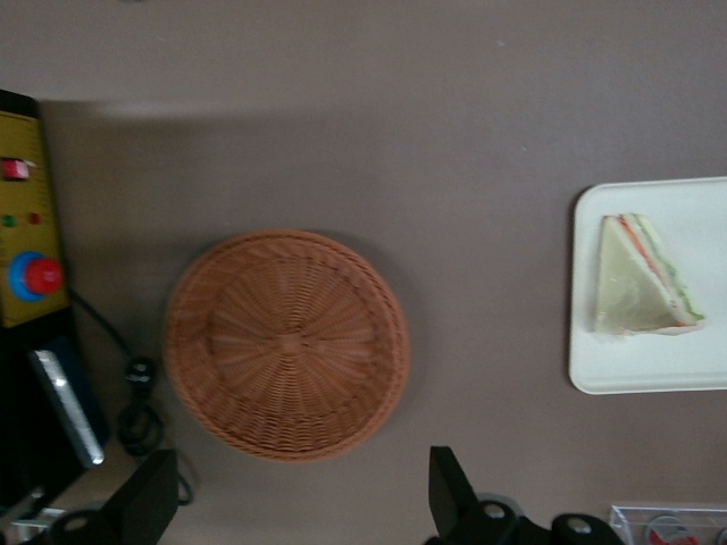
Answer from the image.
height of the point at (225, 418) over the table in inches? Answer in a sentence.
It's 1.5 inches up.
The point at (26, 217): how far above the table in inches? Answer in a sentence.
It's 2.2 inches up.
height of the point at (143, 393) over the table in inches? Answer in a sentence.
Its height is 0.6 inches.
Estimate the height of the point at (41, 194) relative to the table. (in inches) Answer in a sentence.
Its height is 1.2 inches.
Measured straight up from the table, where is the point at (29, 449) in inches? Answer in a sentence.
It's 4.4 inches up.
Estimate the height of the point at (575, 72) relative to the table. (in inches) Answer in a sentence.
Its height is 0.0 inches.
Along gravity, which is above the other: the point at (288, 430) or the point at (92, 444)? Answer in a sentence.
It's the point at (92, 444).
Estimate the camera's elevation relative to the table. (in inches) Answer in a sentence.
It's 21.5 inches up.
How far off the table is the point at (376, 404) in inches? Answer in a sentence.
It's 1.8 inches up.
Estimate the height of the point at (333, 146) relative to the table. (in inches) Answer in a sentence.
Its height is 0.0 inches.
